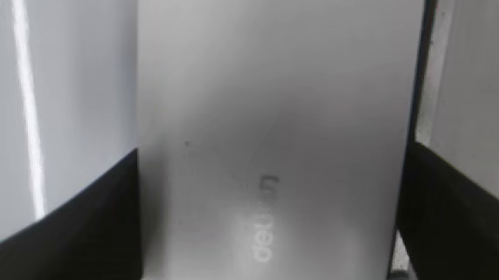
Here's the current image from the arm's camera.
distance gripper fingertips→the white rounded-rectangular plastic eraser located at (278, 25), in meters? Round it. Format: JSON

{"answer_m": 0.05}

